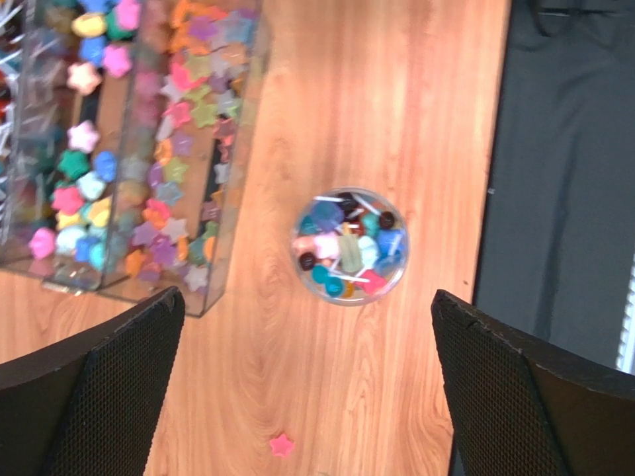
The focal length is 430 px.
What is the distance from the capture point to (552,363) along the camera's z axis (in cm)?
8.4

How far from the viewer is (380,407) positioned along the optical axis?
0.374m

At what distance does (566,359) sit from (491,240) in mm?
276

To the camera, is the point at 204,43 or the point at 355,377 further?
the point at 355,377

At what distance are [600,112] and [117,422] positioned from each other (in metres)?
0.375

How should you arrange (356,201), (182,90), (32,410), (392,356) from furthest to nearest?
1. (392,356)
2. (182,90)
3. (356,201)
4. (32,410)

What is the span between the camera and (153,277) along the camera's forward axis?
34.7cm

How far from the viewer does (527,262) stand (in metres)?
0.348

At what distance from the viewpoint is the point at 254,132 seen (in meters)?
0.350

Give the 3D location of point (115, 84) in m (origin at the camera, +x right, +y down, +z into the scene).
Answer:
(-0.165, -0.125, 0.345)

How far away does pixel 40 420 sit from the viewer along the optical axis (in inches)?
2.70

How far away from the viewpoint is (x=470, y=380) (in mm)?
112

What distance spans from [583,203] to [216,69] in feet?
1.000

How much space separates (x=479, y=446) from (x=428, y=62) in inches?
11.83

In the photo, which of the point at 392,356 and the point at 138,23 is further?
the point at 392,356

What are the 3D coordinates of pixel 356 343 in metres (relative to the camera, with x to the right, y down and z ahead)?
(0.033, 0.090, 0.368)

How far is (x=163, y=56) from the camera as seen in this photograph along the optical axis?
1.087ft

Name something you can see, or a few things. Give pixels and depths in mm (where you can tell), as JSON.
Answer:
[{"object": "clear box", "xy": [227, 238]}, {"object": "small clear jar", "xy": [351, 248]}, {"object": "worktop", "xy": [356, 99], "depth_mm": 342}]
